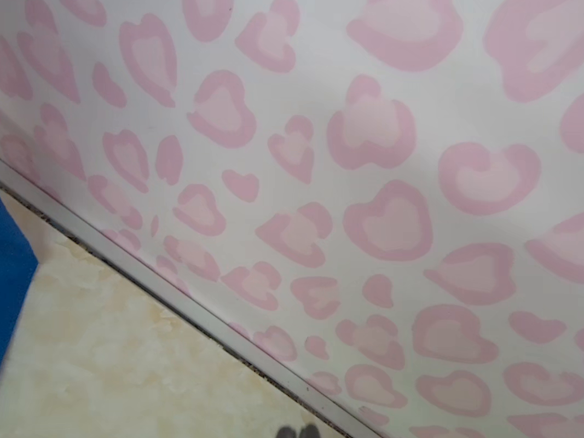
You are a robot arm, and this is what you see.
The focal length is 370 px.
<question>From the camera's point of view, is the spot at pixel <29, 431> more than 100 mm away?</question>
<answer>Yep</answer>
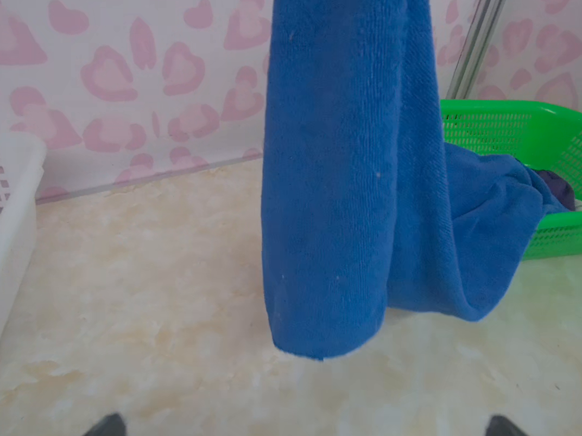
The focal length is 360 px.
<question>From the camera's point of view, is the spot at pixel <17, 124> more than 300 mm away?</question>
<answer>Yep</answer>
